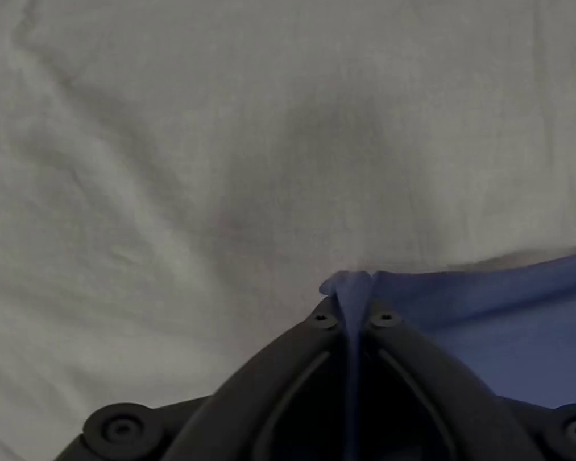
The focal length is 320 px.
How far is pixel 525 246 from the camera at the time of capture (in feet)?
0.421

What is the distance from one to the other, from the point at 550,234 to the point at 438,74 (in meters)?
0.113

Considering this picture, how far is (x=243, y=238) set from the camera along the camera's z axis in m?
0.157

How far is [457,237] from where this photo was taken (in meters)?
0.137

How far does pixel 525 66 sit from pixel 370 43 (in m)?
0.108

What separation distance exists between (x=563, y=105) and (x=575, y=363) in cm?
16.0

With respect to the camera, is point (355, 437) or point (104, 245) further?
point (104, 245)

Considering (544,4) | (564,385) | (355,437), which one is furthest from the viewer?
(544,4)

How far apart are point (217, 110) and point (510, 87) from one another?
18.1 cm

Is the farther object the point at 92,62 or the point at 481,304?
the point at 92,62

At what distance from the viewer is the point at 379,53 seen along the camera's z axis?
173mm

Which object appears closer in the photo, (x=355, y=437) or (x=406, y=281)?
(x=355, y=437)

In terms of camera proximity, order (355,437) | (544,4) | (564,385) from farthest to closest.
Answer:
(544,4), (564,385), (355,437)

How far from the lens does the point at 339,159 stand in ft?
0.520

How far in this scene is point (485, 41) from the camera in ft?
0.532

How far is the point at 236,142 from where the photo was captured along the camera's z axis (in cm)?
17.2

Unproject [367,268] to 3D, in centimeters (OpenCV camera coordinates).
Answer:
(3.5, 1.8, 14.2)

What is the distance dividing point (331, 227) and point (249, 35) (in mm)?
150

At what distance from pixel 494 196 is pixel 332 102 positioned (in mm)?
101

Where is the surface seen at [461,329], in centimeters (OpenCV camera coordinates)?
(8.1, 5.2, 14.1)

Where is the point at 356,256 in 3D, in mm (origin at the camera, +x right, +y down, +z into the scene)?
(31, 12, 145)

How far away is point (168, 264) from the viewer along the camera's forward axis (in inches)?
6.33

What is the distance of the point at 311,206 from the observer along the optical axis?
155 mm
